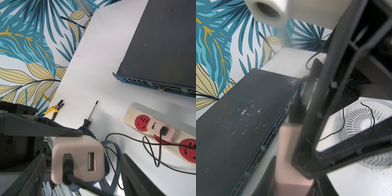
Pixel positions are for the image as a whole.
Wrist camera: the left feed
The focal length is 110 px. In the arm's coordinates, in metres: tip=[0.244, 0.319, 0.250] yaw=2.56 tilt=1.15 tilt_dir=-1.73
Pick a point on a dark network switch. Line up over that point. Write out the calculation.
Dark network switch: pixel (182, 42)
Going straight down, the gripper lands at: (153, 163)
Gap right in the image: about 0.131 m
Gap up in the image: about 0.220 m
Image right, in the arm's axes = (cos(yaw), sin(yaw)) = (cos(2.56), sin(2.56)) = (-0.836, 0.549)
Image up, in the arm's axes = (-sin(yaw), cos(yaw)) = (-0.549, -0.836)
Move = gap right * image right + gap up * image up = 0.131 * (-0.836, 0.549) + 0.220 * (-0.549, -0.836) = (-0.230, -0.112) m
Goal = tip + move = (0.244, 0.319) + (-0.230, -0.112) = (0.014, 0.207) m
Distance to move = sqrt((-0.230)^2 + (-0.112)^2) = 0.256 m
Lined up to begin with (within 0.02 m)? 0.256 >= 0.02, so no
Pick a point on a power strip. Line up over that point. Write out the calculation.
Power strip: pixel (192, 155)
Going straight down, the gripper lands at: (153, 163)
Gap right in the image: about 0.071 m
Gap up in the image: about 0.012 m
Image right, in the arm's axes = (cos(yaw), sin(yaw)) = (cos(2.56), sin(2.56)) = (-0.836, 0.549)
Image up, in the arm's axes = (-sin(yaw), cos(yaw)) = (-0.549, -0.836)
Move = gap right * image right + gap up * image up = 0.071 * (-0.836, 0.549) + 0.012 * (-0.549, -0.836) = (-0.066, 0.029) m
Goal = tip + move = (0.244, 0.319) + (-0.066, 0.029) = (0.178, 0.348) m
Distance to move = sqrt((-0.066)^2 + 0.029^2) = 0.072 m
Lined up to begin with (within 0.02 m)? 0.072 >= 0.02, so no
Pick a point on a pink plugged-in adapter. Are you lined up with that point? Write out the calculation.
Pink plugged-in adapter: pixel (172, 134)
Going straight down, the gripper lands at: (153, 163)
Gap right in the image: about 0.057 m
Gap up in the image: about 0.039 m
Image right, in the arm's axes = (cos(yaw), sin(yaw)) = (cos(2.56), sin(2.56)) = (-0.836, 0.549)
Image up, in the arm's axes = (-sin(yaw), cos(yaw)) = (-0.549, -0.836)
Move = gap right * image right + gap up * image up = 0.057 * (-0.836, 0.549) + 0.039 * (-0.549, -0.836) = (-0.069, -0.001) m
Goal = tip + move = (0.244, 0.319) + (-0.069, -0.001) = (0.175, 0.318) m
Distance to move = sqrt((-0.069)^2 + (-0.001)^2) = 0.069 m
Lined up (within 0.02 m)? 0.069 >= 0.02, so no
